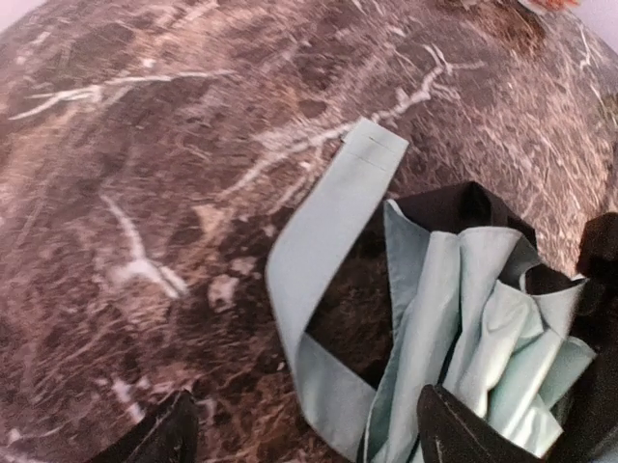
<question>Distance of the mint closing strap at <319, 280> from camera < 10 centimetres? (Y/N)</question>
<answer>N</answer>
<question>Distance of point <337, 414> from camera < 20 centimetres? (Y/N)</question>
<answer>Y</answer>
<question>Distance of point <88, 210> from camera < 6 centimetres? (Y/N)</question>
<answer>N</answer>
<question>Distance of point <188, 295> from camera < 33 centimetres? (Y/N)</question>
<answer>Y</answer>
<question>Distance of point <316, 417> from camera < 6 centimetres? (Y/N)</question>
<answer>N</answer>
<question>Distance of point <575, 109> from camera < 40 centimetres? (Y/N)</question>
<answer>Y</answer>
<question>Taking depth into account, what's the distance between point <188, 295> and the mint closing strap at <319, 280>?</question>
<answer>5.8 centimetres</answer>
